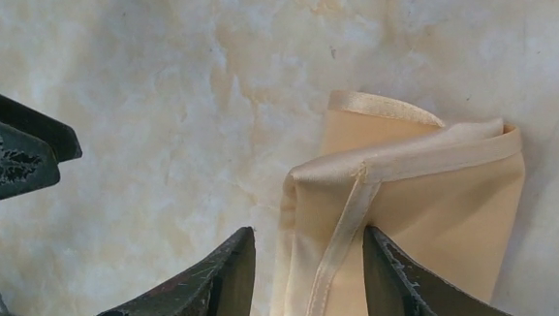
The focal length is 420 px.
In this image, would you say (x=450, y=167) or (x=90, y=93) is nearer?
(x=450, y=167)

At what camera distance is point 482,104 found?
17.0 cm

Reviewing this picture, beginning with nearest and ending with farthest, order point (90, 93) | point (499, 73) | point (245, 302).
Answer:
point (245, 302), point (499, 73), point (90, 93)

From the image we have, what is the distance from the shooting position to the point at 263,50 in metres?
0.227

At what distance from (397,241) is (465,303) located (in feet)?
0.260

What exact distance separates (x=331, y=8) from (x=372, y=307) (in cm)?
14.8

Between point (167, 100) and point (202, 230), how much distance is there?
8.1 centimetres

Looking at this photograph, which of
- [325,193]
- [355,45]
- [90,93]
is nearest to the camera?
[325,193]

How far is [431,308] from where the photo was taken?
76 mm

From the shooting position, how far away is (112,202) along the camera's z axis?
0.279m

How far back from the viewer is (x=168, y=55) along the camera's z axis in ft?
0.859

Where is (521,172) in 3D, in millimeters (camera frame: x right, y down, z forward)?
(90, 5, 147)

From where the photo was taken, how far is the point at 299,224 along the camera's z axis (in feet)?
0.514

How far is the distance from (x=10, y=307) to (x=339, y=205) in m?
0.303

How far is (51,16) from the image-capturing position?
321mm

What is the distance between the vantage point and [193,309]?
0.257ft

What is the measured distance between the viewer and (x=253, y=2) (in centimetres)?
23.3

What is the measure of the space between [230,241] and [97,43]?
0.222 meters

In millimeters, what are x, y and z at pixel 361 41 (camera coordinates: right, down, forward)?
(40, -56, 200)

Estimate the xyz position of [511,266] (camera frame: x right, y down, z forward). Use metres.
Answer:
(0.095, 0.044, 0.160)

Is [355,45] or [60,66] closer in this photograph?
[355,45]

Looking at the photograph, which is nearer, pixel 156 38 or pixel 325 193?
pixel 325 193
